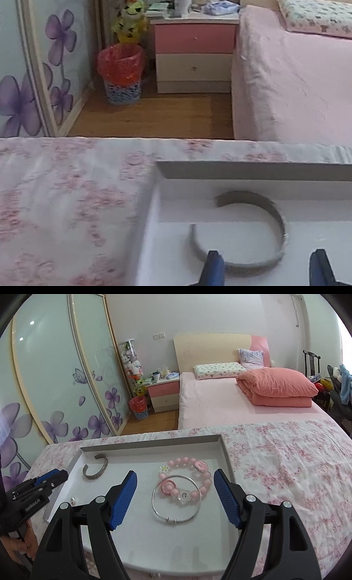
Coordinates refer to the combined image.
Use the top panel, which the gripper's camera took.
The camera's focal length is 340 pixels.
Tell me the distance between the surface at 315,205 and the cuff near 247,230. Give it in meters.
0.056

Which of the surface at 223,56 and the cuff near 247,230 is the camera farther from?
surface at 223,56

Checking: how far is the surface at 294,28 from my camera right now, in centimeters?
151.5

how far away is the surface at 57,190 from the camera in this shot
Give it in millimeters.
268

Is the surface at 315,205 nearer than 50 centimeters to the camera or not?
Yes

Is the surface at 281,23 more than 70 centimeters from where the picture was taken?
Yes

